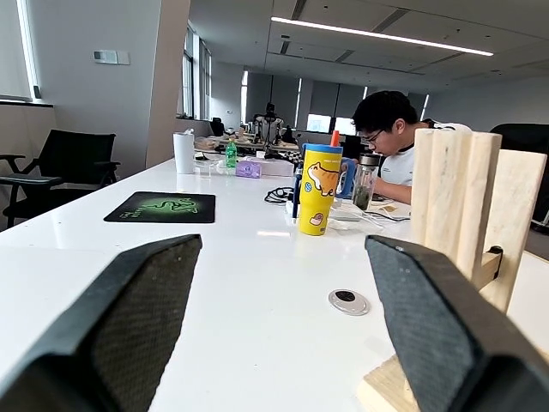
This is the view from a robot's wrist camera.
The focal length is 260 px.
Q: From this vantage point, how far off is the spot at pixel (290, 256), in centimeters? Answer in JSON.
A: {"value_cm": 49.5}
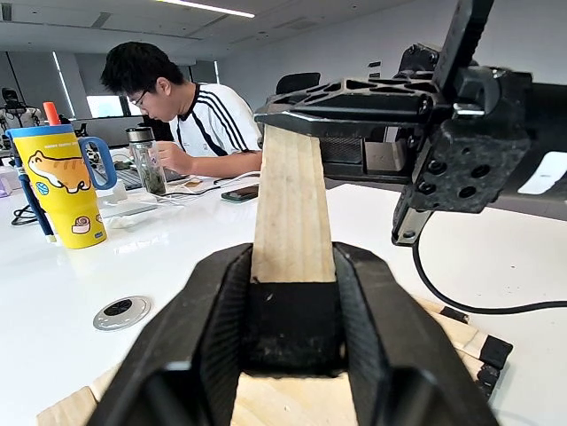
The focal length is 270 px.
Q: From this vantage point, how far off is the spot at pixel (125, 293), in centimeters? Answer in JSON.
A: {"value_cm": 34.6}
